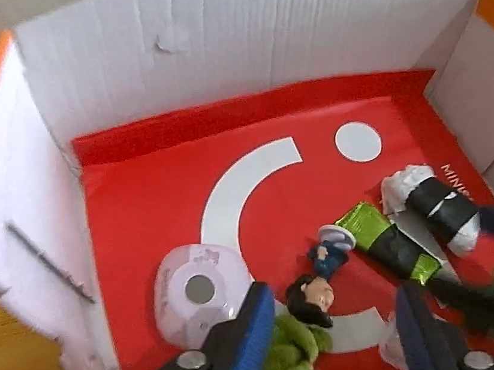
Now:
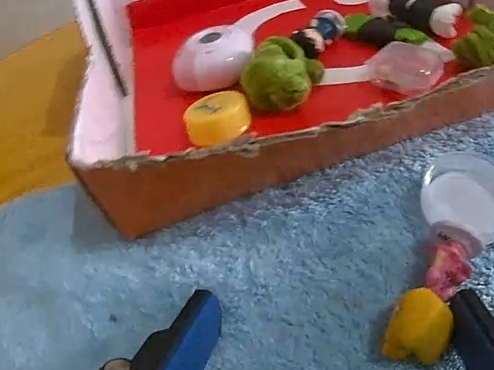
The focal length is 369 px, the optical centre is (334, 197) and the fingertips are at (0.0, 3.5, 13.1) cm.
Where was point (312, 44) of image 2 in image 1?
[326, 312]
